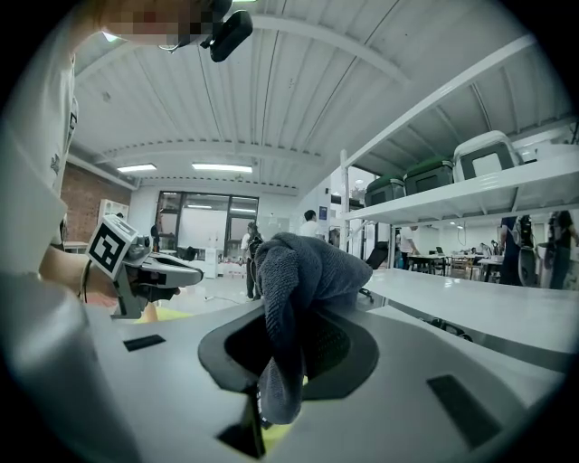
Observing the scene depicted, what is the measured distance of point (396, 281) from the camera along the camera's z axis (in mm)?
656

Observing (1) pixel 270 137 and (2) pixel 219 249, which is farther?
(2) pixel 219 249

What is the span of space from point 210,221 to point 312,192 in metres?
3.410

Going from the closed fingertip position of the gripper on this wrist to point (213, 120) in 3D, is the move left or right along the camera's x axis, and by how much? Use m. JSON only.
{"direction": "left", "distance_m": 1.148}

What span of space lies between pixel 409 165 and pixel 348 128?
1.235 m

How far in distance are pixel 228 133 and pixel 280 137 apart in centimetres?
87.9

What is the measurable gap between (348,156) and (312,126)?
753 millimetres

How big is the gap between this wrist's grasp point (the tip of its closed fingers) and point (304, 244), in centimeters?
5.1

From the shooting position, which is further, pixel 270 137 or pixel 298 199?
pixel 298 199

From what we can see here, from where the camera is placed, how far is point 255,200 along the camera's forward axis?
424.2 centimetres

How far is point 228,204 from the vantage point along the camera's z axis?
13.251ft

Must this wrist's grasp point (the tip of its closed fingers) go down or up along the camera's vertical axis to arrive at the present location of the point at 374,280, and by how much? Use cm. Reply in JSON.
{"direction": "down", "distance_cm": 23.0}

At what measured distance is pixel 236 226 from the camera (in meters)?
4.093

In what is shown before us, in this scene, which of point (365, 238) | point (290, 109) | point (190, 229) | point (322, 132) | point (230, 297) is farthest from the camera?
point (365, 238)

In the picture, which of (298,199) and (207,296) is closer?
(207,296)

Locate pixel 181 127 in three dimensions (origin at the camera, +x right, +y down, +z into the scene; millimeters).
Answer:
(-1773, -1686, 1553)

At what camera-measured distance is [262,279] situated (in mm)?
80

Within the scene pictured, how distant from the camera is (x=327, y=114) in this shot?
147.2 centimetres

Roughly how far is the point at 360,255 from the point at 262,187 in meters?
4.428

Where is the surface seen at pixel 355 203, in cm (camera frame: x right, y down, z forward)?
(259.7, -114.9, 516.7)

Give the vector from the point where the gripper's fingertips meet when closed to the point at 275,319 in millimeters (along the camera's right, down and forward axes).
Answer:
(-1, -4, -39)

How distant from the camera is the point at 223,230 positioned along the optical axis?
3965 millimetres

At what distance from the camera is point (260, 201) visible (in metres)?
4.107

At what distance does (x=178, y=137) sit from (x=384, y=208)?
3149 millimetres

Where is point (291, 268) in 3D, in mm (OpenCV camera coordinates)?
(1, 21, 78)

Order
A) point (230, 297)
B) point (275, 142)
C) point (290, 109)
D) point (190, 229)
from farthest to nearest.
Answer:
point (190, 229), point (230, 297), point (275, 142), point (290, 109)

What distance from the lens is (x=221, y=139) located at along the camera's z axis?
1.991 meters
